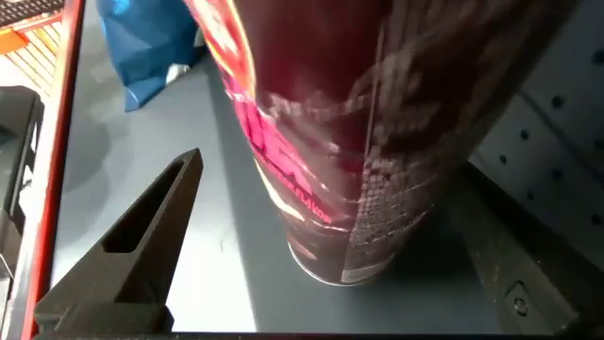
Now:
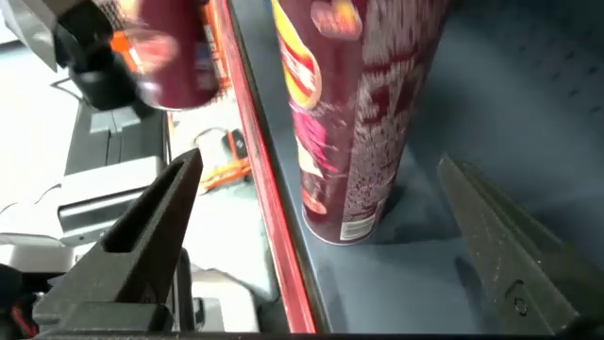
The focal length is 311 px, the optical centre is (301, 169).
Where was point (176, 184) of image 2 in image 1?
on the gripper
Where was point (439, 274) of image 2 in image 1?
out of view
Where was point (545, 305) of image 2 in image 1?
on the gripper
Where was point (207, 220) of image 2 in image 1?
hidden
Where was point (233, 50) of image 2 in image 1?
[67, 71]
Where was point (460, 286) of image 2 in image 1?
out of view
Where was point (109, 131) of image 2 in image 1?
out of view
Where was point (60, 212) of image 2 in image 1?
out of view
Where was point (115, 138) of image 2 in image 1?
out of view
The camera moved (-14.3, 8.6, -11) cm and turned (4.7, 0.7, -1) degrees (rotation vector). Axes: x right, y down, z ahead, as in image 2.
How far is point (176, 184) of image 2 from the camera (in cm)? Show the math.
Match in image 1: it moves with the camera, so can't triangulate
Estimated depth ~ 9.8 cm
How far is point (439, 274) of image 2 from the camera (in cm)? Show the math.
Match in image 1: out of view, so can't triangulate
Estimated depth ~ 23.4 cm
